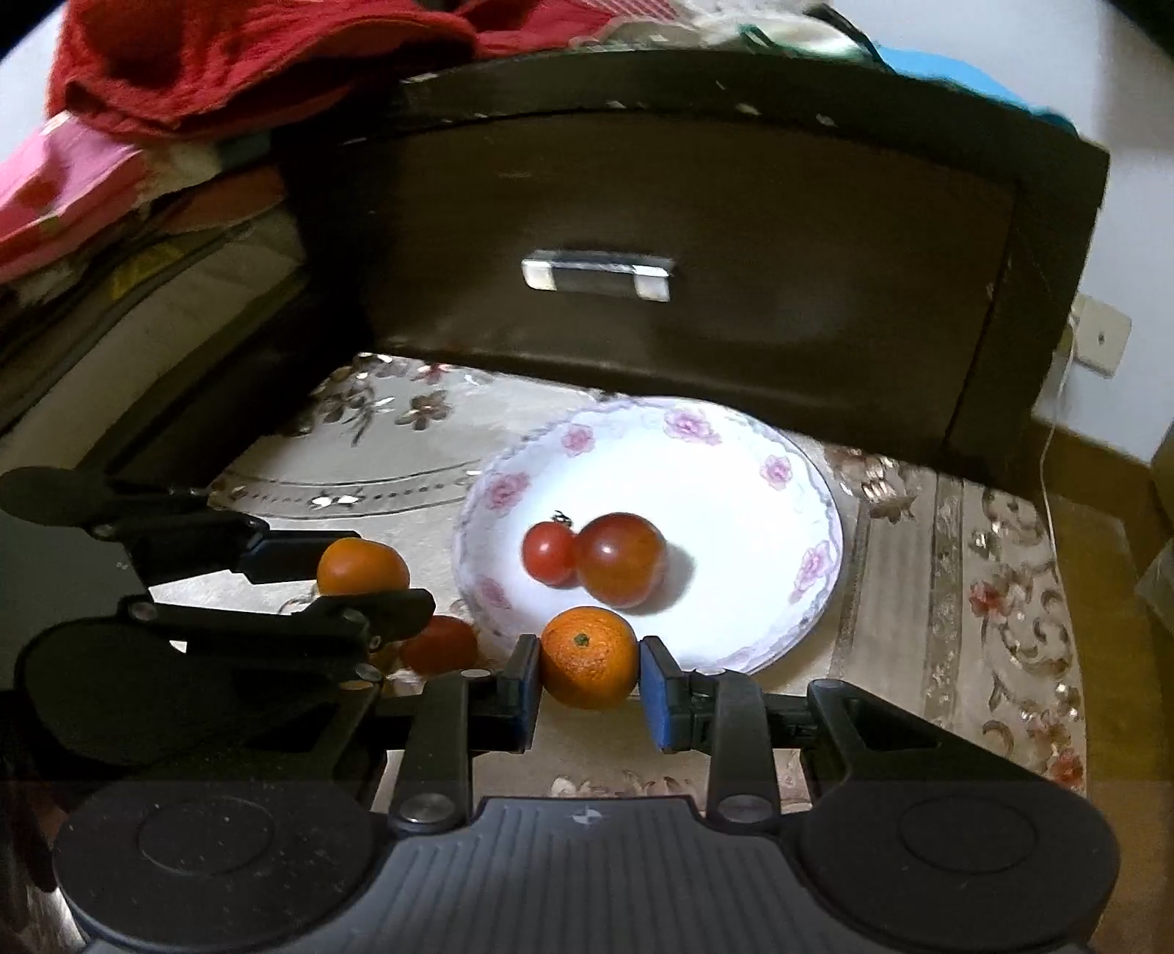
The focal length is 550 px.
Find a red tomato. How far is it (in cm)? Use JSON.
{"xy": [548, 544], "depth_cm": 24.5}
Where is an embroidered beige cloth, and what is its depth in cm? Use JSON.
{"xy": [947, 614], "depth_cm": 22.3}
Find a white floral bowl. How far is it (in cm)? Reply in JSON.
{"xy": [743, 511], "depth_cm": 27.0}
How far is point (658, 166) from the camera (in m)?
0.239
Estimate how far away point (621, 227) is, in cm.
27.4
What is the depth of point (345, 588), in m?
0.167
